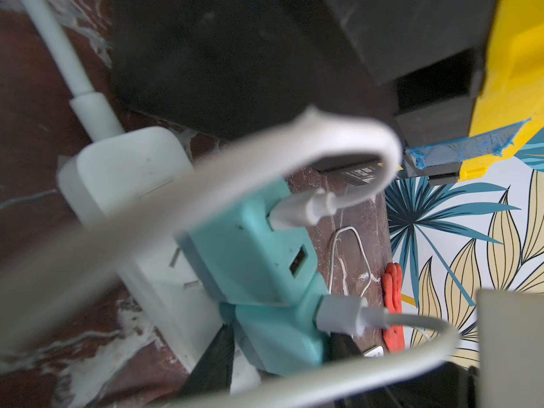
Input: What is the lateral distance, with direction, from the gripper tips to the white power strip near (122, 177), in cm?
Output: 5.6 cm left.
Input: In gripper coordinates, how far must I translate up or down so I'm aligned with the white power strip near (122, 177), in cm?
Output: 5.9 cm up.
